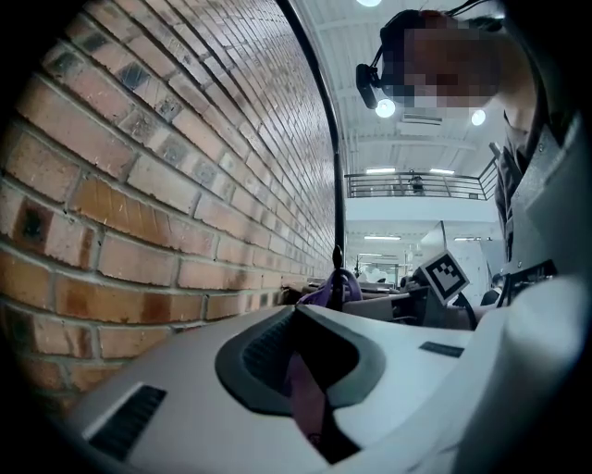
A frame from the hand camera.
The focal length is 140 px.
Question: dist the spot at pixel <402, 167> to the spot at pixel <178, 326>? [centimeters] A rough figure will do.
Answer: 763 cm

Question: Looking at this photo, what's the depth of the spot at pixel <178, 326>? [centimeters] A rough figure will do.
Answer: 17 cm

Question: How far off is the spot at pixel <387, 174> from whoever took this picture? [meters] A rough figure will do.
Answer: 3.84 m

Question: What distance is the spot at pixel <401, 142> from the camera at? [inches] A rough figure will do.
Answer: 159 in

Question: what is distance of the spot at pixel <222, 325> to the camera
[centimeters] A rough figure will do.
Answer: 7 cm

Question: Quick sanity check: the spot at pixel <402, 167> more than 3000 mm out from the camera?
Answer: Yes

